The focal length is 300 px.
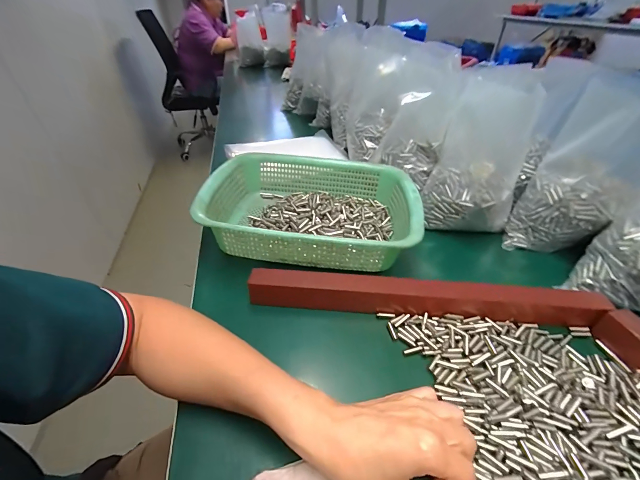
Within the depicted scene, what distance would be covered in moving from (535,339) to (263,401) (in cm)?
29.5

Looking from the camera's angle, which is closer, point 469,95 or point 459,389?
point 459,389

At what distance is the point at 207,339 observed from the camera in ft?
0.88

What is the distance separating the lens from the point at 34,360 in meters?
0.19

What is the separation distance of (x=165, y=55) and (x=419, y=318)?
6.530 ft

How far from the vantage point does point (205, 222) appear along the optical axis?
34.9 cm

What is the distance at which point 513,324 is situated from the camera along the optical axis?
33.8 centimetres

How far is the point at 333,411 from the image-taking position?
0.730 feet

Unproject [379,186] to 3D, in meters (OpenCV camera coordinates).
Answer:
(0.103, -0.092, 0.516)

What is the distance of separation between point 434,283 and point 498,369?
4.02 inches

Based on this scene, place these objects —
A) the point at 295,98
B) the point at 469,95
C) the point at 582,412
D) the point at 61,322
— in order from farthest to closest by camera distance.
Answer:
1. the point at 295,98
2. the point at 469,95
3. the point at 582,412
4. the point at 61,322

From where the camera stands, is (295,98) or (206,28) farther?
(206,28)

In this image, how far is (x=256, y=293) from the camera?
13.77 inches

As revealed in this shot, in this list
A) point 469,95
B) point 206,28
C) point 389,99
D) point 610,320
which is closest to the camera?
point 610,320

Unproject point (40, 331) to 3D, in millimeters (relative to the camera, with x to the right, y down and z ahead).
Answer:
(-181, 59, 193)

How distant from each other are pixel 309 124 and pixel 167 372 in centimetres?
79.3

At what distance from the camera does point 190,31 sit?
1651 mm

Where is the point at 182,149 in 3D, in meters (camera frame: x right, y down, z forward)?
(-1.093, -0.724, 2.367)

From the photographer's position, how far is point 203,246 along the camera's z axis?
0.46 meters

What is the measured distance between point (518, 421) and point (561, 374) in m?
0.07

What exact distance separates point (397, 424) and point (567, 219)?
371mm

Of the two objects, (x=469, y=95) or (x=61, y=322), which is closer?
(x=61, y=322)

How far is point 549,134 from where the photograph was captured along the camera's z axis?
0.44 m
